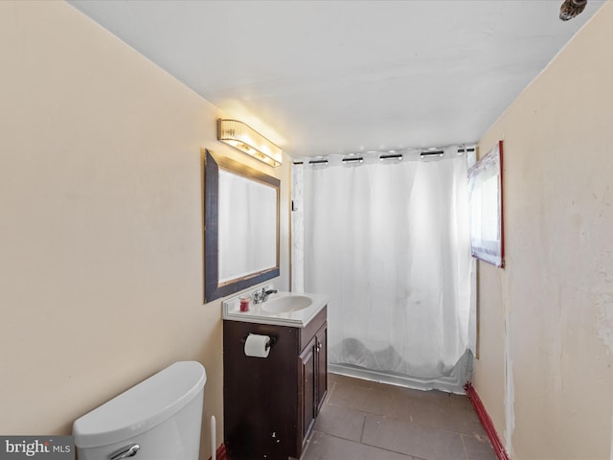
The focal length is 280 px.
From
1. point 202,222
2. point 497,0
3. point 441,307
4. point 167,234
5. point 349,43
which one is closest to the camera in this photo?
point 497,0

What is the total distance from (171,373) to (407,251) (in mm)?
2099

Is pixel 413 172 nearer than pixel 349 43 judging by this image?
No

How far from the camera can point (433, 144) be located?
2.45 m

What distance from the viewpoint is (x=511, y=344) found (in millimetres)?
1599

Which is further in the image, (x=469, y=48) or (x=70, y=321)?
(x=469, y=48)

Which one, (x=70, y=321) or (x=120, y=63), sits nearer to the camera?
(x=70, y=321)

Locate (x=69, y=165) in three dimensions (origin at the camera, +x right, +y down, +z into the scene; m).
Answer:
(-0.79, -0.22, 0.93)

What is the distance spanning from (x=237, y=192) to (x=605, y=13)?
5.96 feet

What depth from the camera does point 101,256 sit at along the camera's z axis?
1.03m

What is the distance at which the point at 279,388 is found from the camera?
1646mm

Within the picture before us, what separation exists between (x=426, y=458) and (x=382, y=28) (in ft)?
7.74

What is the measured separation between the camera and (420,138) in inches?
90.5

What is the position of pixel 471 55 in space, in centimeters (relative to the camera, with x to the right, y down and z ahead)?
(70, -74, 118)

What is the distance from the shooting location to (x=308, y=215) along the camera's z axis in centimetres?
289

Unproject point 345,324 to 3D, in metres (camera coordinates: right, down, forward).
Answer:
(0.39, 0.94, 2.78)

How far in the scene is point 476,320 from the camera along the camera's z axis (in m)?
2.35

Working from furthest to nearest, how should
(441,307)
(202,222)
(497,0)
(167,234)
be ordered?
(441,307) → (202,222) → (167,234) → (497,0)

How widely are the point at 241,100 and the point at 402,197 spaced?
1.68m

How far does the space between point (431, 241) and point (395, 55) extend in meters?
1.77

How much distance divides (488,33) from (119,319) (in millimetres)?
1791

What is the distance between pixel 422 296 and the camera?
2551mm

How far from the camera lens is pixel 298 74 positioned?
52.3 inches
